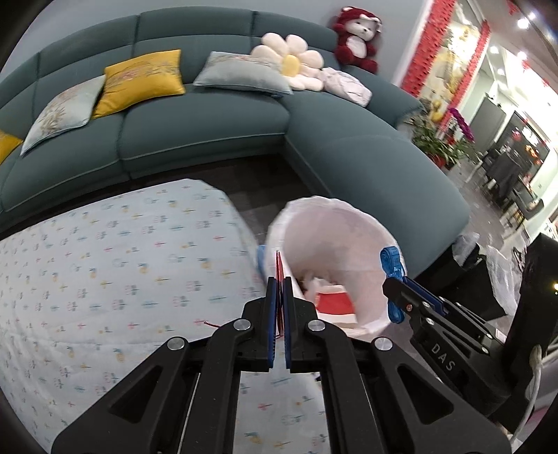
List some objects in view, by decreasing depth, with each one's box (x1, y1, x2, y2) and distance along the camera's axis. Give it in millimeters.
1. potted plant: [412, 116, 473, 169], 1297 mm
2. white cloth: [320, 67, 372, 107], 1100 mm
3. white flower cushion: [251, 33, 324, 91], 1075 mm
4. light blue pillow: [193, 51, 292, 95], 722 mm
5. black trash bin: [414, 244, 480, 295], 710 mm
6. yellow pillow: [92, 49, 185, 119], 576 mm
7. white trash bin: [264, 196, 398, 334], 457 mm

